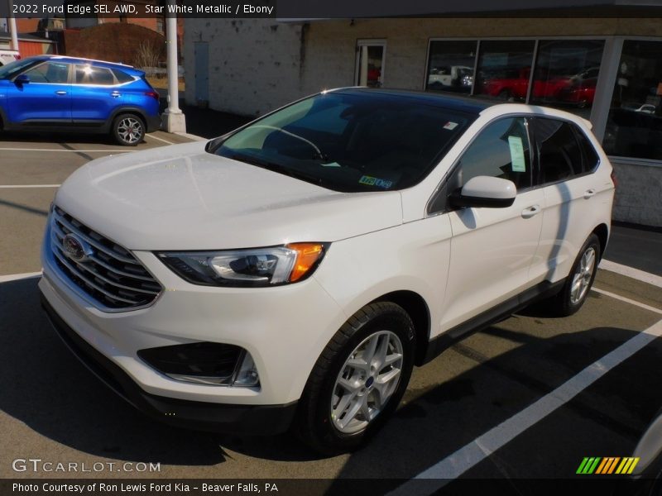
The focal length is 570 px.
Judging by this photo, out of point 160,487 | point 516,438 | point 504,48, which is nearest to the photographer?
point 160,487

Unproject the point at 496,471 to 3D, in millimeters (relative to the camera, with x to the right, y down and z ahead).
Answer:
(838, 1131, 2863)

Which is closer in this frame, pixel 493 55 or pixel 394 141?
pixel 394 141

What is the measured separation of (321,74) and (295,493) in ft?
43.5

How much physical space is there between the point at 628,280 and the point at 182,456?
201 inches

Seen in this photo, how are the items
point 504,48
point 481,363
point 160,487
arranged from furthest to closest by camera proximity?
point 504,48, point 481,363, point 160,487

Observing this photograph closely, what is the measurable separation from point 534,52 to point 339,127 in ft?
24.1

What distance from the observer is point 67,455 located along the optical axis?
2648mm

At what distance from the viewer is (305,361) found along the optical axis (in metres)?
2.38

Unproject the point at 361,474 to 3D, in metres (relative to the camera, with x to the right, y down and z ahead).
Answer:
(0.15, 1.09, 2.73)

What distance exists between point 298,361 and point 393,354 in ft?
2.38

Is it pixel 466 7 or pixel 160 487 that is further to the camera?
pixel 466 7

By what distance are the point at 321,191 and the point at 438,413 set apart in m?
1.47

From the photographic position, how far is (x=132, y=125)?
37.6ft

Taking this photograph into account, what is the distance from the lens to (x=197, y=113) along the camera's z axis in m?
18.9

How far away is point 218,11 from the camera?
1870 centimetres

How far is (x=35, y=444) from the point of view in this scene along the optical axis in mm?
2695

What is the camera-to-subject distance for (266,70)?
16875mm

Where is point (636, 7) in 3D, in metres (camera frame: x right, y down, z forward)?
(3.75, -2.96, 6.96)

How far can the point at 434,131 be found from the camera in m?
3.29

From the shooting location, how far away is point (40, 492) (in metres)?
2.45

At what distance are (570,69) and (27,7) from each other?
117 feet

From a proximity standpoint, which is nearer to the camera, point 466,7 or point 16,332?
point 16,332
